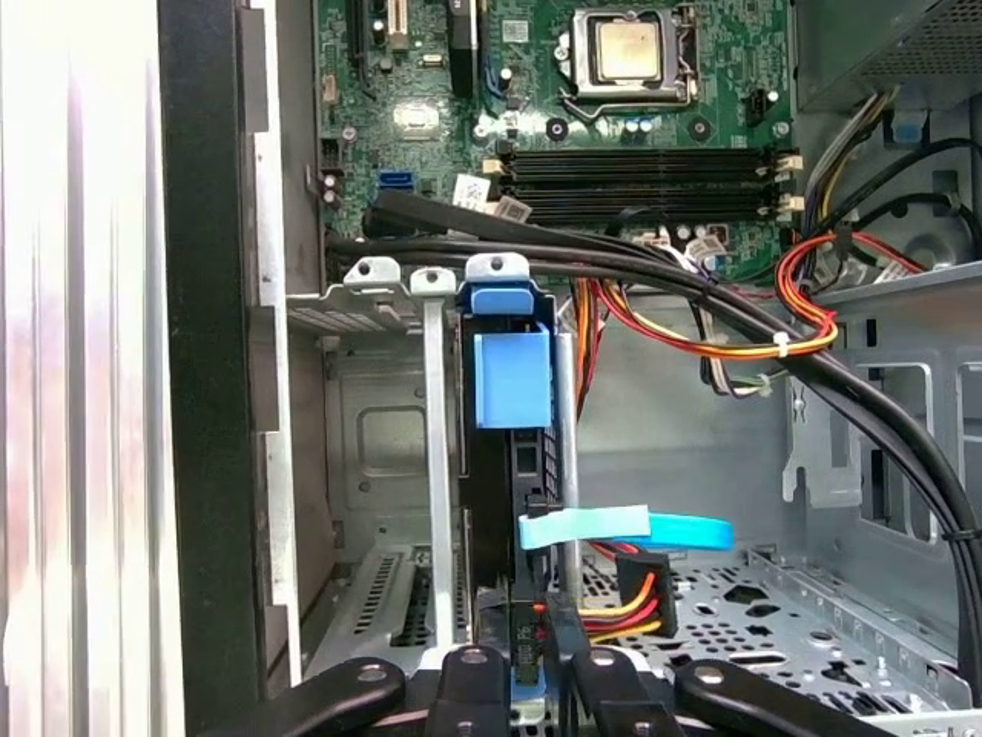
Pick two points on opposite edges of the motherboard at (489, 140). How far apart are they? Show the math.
Real size ~ 24.4 cm
Edges: (321, 140), (792, 140)
Size in the image = 792 - 321 = 471 px
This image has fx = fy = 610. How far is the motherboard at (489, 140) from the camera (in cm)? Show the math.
Distance from the camera = focal length * real size / size in the image = 610 * 24.4 / 471 = 31.6 cm
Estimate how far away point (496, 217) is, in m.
0.24
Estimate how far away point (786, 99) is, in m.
0.32
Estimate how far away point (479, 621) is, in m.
0.17
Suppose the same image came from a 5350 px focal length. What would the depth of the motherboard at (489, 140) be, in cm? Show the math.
Distance from the camera = focal length * real size / size in the image = 5350 * 24.4 / 471 = 277.2 cm
